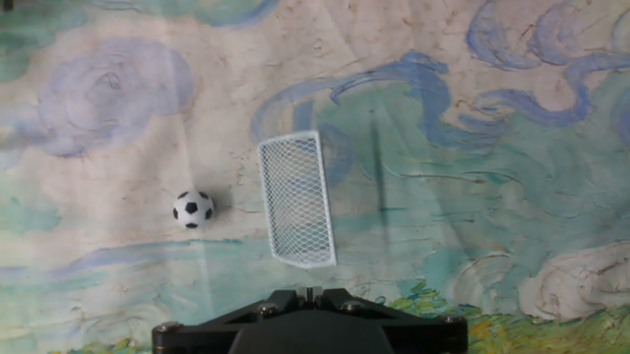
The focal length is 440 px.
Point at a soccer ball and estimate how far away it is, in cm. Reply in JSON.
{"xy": [193, 206], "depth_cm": 38.8}
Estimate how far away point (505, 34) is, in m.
0.413
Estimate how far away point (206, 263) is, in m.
0.421
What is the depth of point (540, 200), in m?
0.416
